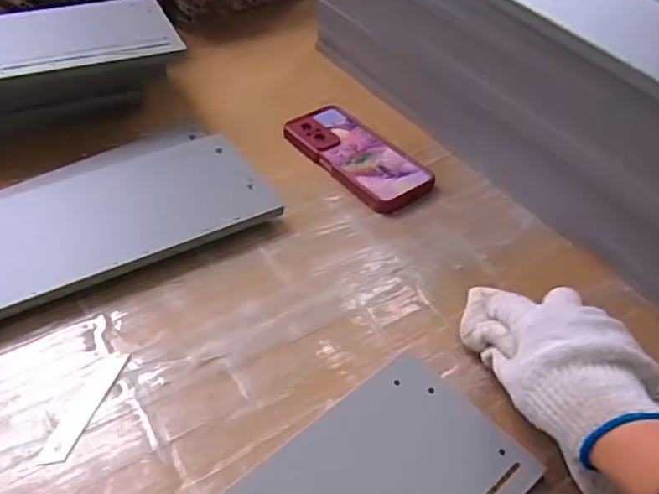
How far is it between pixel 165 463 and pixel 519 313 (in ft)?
0.896

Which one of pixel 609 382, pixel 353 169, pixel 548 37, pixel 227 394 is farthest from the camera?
pixel 353 169

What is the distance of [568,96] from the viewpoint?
0.572 m

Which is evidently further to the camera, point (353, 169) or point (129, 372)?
point (353, 169)

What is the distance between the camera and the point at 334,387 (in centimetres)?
47.1

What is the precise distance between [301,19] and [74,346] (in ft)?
2.065

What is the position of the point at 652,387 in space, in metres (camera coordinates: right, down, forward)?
(0.208, 0.093, 0.425)

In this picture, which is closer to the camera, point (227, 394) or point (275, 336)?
point (227, 394)

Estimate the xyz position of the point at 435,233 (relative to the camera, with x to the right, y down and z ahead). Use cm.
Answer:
(10.1, -1.2, 62.0)

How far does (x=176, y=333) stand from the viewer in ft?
1.596

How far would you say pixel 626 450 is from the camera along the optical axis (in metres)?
0.370

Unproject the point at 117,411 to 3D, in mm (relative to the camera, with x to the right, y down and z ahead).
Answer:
(-157, 122, 430)

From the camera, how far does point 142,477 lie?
0.397m

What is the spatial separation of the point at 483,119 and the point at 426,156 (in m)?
0.073

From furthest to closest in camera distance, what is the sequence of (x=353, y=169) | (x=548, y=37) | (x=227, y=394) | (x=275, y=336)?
(x=353, y=169), (x=548, y=37), (x=275, y=336), (x=227, y=394)

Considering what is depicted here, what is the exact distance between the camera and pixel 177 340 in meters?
0.482

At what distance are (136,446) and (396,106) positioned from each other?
51.6 cm

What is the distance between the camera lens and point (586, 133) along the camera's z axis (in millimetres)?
574

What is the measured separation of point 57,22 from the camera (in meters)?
0.726

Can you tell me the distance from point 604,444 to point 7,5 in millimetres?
736

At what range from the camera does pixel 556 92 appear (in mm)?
581

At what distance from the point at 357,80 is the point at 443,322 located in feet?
1.272

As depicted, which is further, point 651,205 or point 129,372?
point 651,205
